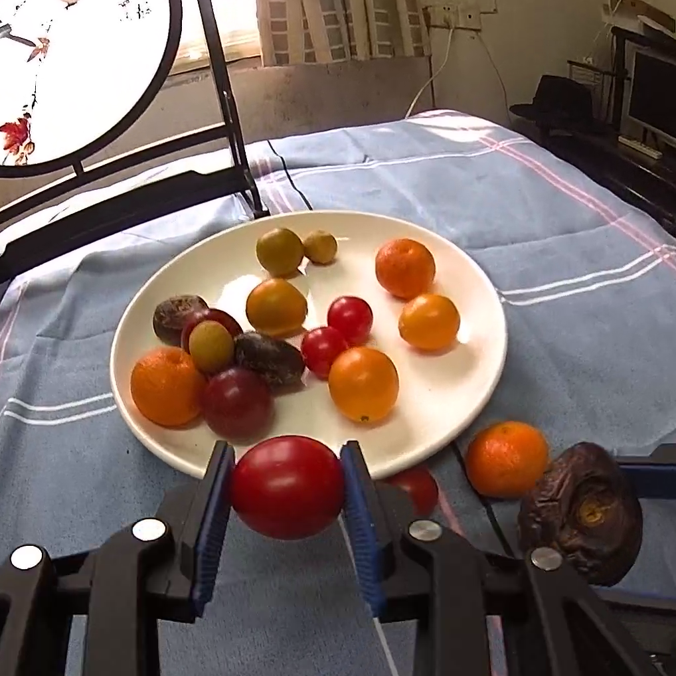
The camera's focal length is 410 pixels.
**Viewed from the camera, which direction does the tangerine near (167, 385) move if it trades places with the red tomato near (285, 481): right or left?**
Right.

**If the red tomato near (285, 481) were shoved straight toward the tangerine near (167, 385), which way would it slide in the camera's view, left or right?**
Left.

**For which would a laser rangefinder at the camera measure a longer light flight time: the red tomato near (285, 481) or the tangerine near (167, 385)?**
The tangerine.

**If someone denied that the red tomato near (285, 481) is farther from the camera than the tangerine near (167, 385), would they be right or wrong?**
Right.

